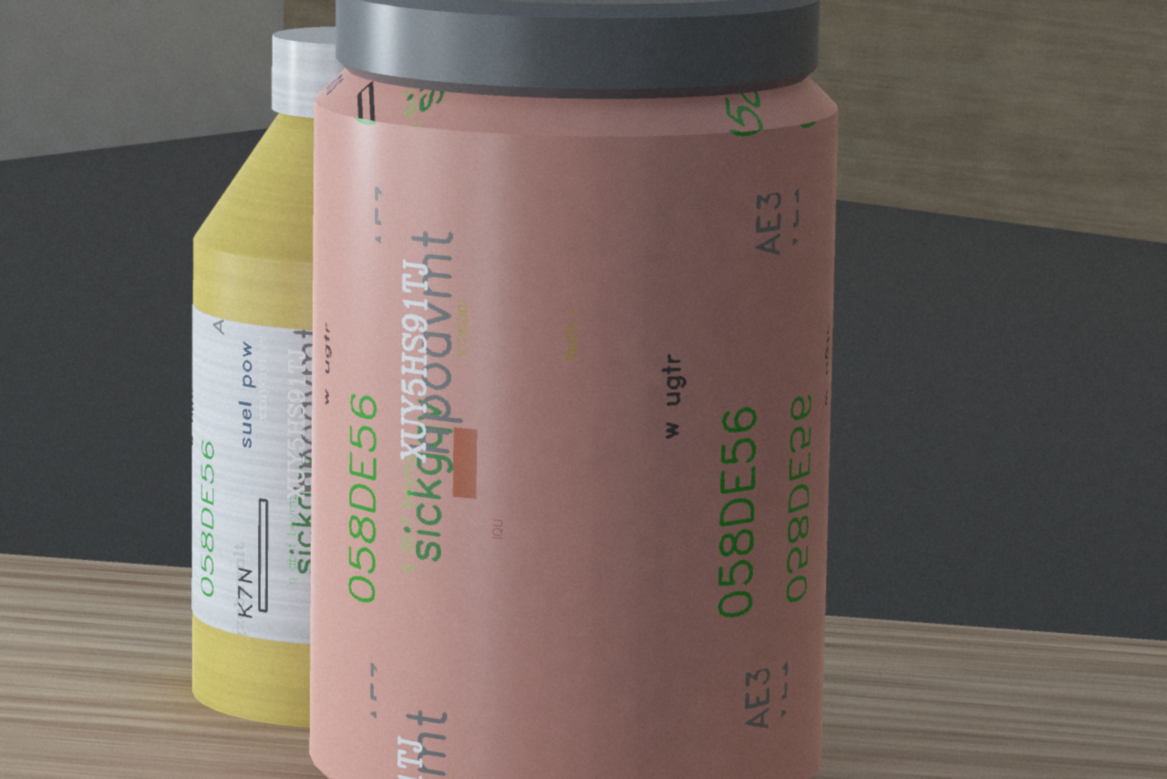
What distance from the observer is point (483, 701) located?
793mm

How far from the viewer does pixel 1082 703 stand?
90.2cm

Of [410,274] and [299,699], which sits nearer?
[410,274]

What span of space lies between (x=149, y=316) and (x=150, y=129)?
0.983 meters

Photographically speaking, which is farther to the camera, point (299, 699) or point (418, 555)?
point (299, 699)

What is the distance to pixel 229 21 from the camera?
4691mm

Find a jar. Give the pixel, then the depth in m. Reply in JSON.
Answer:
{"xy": [571, 390], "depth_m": 0.782}

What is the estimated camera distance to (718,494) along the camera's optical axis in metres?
0.792

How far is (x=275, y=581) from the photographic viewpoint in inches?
34.35

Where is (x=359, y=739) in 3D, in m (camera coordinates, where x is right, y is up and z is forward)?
(-0.036, -0.056, 0.809)

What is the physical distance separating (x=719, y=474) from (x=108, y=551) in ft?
6.879

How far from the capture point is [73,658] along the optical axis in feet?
3.031

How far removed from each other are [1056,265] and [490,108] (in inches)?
127.10

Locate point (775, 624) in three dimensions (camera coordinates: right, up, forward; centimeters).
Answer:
(3.1, -3.8, 80.5)

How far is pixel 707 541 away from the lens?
0.793 metres

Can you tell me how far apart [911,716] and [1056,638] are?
7.1 centimetres

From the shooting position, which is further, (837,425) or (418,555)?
(837,425)

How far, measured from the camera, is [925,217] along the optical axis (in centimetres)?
423.7
